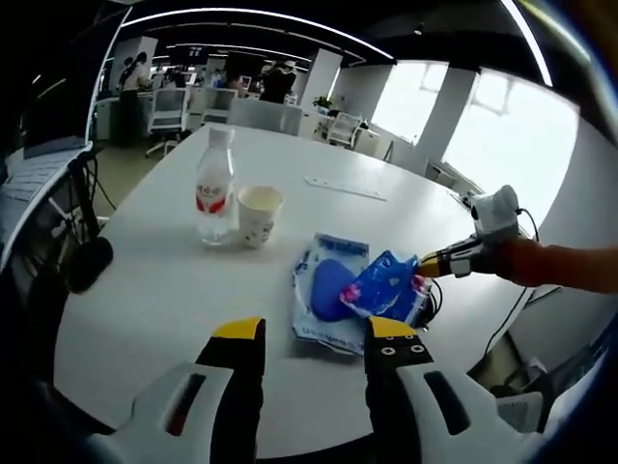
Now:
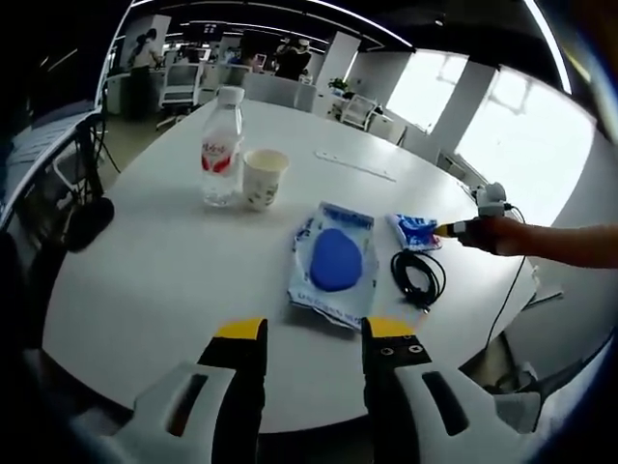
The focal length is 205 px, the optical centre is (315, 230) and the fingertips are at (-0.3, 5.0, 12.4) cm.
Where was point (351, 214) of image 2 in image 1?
[346, 243]
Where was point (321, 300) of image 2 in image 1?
[324, 332]
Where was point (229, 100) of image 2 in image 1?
[220, 141]
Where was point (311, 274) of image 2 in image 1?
[312, 306]
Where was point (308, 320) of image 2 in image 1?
[313, 352]
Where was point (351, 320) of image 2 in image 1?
[355, 347]
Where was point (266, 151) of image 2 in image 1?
[260, 188]
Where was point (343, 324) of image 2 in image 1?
[347, 352]
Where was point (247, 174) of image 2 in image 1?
[242, 213]
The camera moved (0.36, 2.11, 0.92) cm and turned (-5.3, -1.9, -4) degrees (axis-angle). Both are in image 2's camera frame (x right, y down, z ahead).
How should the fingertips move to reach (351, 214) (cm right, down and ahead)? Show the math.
Match in image 1: (346, 243)
Lens distortion: too large to triangulate
Depth: about 34.2 cm
Right of the camera: about 6.2 cm
Down from the camera: about -2.8 cm
From the fingertips = (right, down, depth) - fingertips = (6.2, -2.8, 34.2) - (-0.3, 5.0, 12.4) = (6.5, -7.8, 21.8) cm
Would the fingertips close on that exact spot? no
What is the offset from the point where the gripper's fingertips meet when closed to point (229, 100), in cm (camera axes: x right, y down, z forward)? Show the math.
Match in image 1: (220, 141)
Lens distortion: too large to triangulate
Depth: about 18.7 cm
Right of the camera: about -10.0 cm
Down from the camera: about -15.1 cm
From the fingertips = (right, down, depth) - fingertips = (-10.0, -15.1, 18.7) - (-0.3, 5.0, 12.4) = (-9.7, -20.1, 6.3) cm
Would the fingertips close on that exact spot? no
